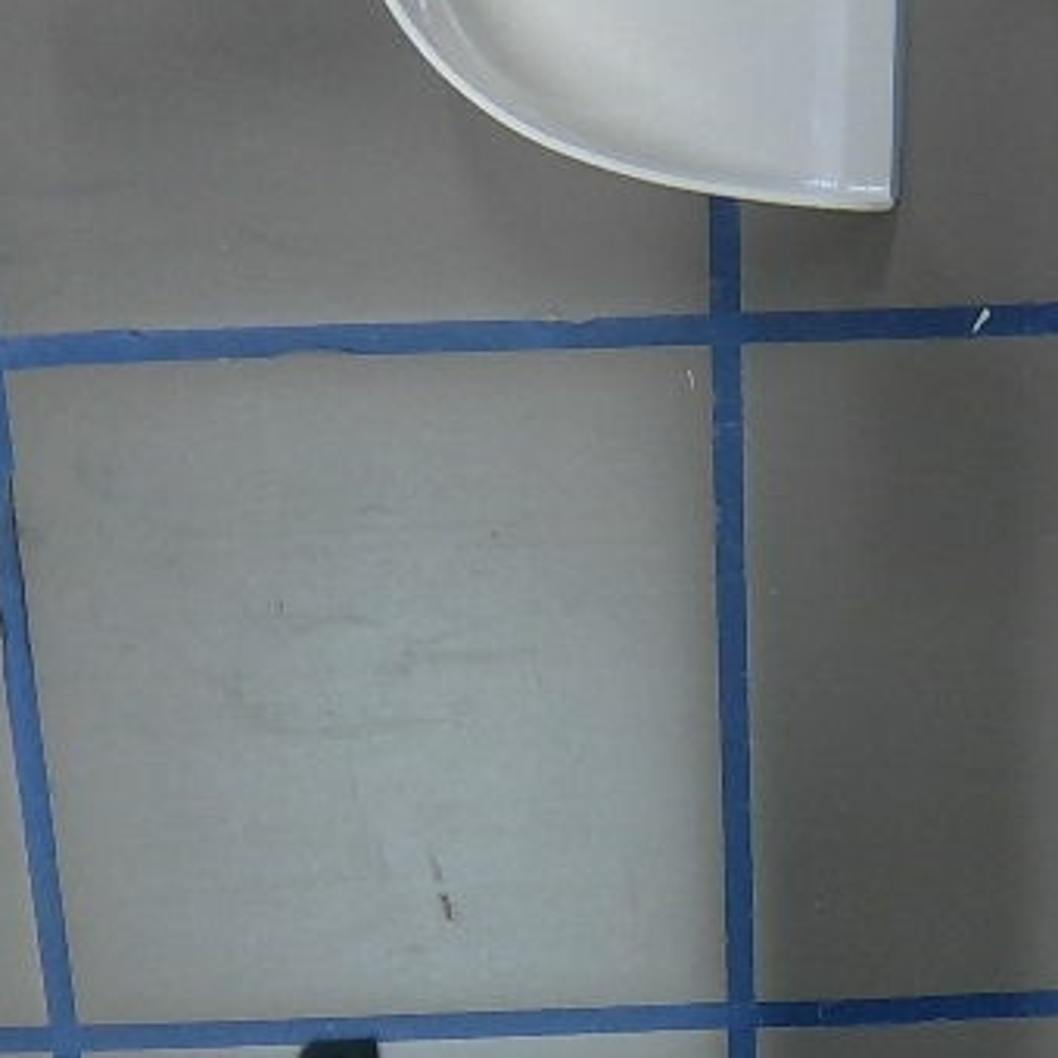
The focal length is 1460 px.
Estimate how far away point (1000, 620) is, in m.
0.489
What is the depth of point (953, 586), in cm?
48.7
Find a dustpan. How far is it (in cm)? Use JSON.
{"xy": [701, 70], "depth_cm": 45.2}
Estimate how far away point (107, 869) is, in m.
0.502
